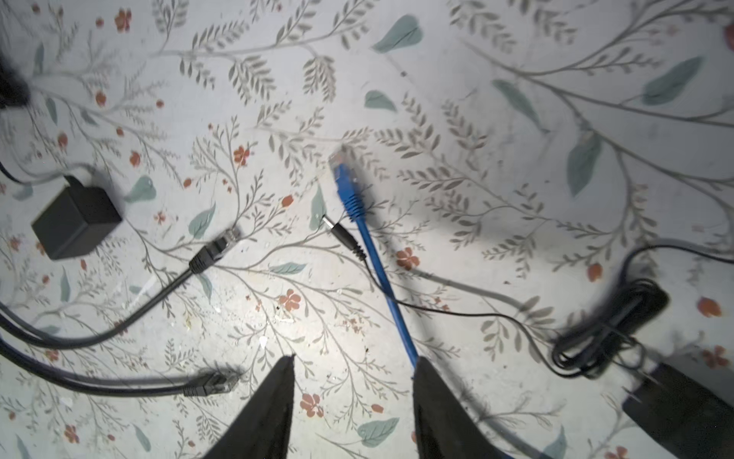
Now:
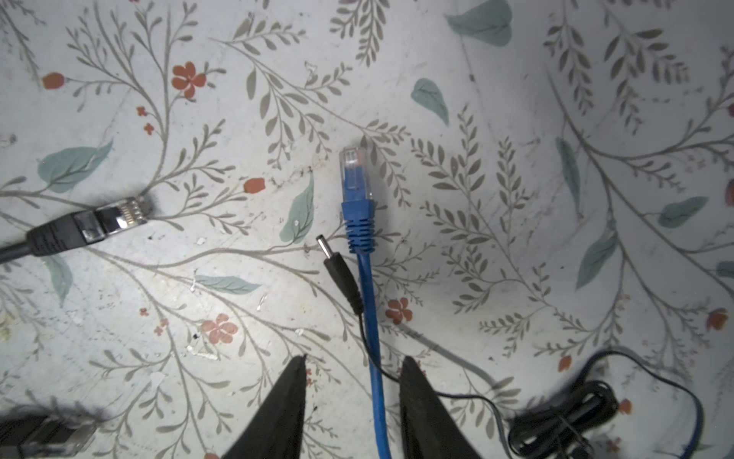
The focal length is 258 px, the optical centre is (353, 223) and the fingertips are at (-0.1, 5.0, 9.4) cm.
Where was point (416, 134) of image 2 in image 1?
[377, 128]
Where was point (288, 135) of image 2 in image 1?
[298, 163]
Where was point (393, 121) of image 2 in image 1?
[358, 126]
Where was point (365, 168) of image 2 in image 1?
[347, 164]
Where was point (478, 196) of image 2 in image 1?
[439, 151]
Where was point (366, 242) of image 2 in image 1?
[357, 210]
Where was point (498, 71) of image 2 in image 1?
[422, 59]
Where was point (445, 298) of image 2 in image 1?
[442, 239]
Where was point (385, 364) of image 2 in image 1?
[410, 303]
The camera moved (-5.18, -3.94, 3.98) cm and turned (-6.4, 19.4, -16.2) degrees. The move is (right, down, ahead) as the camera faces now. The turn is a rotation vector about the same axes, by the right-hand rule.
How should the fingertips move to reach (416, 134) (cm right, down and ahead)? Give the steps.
Same point in image 1: (377, 128)
Lens distortion: small
With the camera's turn undone = (377, 128) rotated by (6.4, -19.4, 16.2) degrees = (320, 91)
Parallax in x = 320 - 416 = -96 px
Pixels from centre = 320 - 353 = -33 px
Depth = (focal length × move right - pixels from centre × move ahead) / parallax = (258 × (-5.18) - (-33) × 3.98) / (-96) = (-1336.44 - (-131.34)) / (-96) = -1205.1 / (-96) = 12.6 cm
Right of the camera ≈ 3.1 cm
Down from the camera ≈ -4.1 cm
From the fingertips = (right, down, depth) - fingertips = (3.1, -4.1, 12.6) - (-0.1, 5.0, 9.4) = (3.2, -9.1, 3.2) cm
Between the fingers? no
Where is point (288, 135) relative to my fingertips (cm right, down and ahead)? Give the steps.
Same point in image 1: (298, 163)
Lens distortion: small
With the camera's turn undone = (298, 163) rotated by (6.4, -19.4, 16.2) degrees = (221, 92)
Parallax in x = 221 - 288 = -67 px
Pixels from centre = 221 - 353 = -132 px
Depth = (focal length × move right - pixels from centre × move ahead) / parallax = (258 × (-5.18) - (-132) × 3.98) / (-67) = (-1336.44 - (-525.36)) / (-67) = -811.08 / (-67) = 12.1 cm
Right of the camera ≈ -3.1 cm
Down from the camera ≈ -3.9 cm
From the fingertips = (right, down, depth) - fingertips = (-3.1, -3.9, 12.1) - (-0.1, 5.0, 9.4) = (-3.0, -8.9, 2.7) cm
Between the fingers? no
